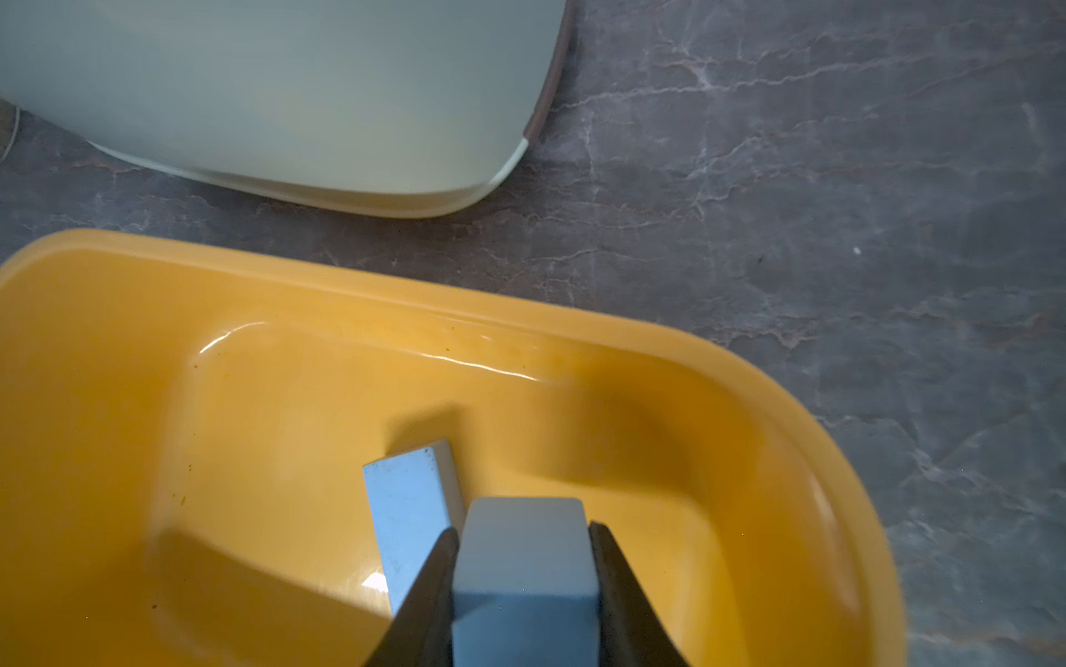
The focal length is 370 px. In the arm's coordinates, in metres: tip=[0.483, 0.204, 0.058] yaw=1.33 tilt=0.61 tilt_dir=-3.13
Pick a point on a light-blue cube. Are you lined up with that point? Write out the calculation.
Light-blue cube: at (522, 578)
Where the gripper would land if lowered straight down: (524, 544)
Gap right in the image: about 0.003 m
Gap up in the image: about 0.002 m
Image right, in the arm's axes = (cos(yaw), sin(yaw)) = (cos(1.33), sin(1.33)) = (0.238, 0.971)
Image up, in the arm's axes = (-sin(yaw), cos(yaw)) = (-0.971, 0.238)
Move = gap right * image right + gap up * image up = 0.003 * (0.238, 0.971) + 0.002 * (-0.971, 0.238) = (-0.001, 0.003) m
New position = tip + move = (0.483, 0.204) + (-0.001, 0.003) = (0.482, 0.207) m
Length of the move = sqrt((-0.001)^2 + 0.003^2) = 0.003 m
Lined up (within 0.02 m)? 0.003 < 0.02, so yes
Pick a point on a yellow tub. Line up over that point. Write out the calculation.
Yellow tub: at (403, 294)
Where the gripper would land if lowered straight down: (524, 544)
Gap right in the image: about -0.024 m
Gap up in the image: about 0.056 m
Image right, in the arm's axes = (cos(yaw), sin(yaw)) = (cos(1.33), sin(1.33)) = (0.238, 0.971)
Image up, in the arm's axes = (-sin(yaw), cos(yaw)) = (-0.971, 0.238)
Move = gap right * image right + gap up * image up = -0.024 * (0.238, 0.971) + 0.056 * (-0.971, 0.238) = (-0.060, -0.010) m
New position = tip + move = (0.483, 0.204) + (-0.060, -0.010) = (0.423, 0.194) m
Length of the move = sqrt((-0.060)^2 + (-0.010)^2) = 0.061 m
Lined up before moving (within 0.02 m)? 0.061 >= 0.02, so no
